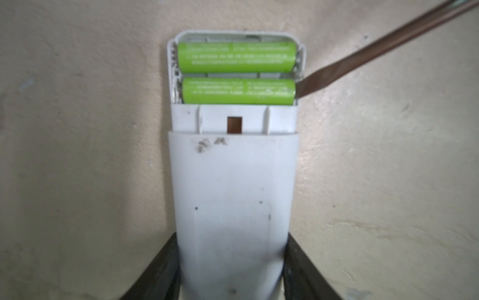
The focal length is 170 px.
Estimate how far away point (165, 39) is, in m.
0.066
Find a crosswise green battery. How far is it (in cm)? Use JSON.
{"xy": [238, 91], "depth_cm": 5.9}
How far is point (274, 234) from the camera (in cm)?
7.1
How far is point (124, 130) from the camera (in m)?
0.075
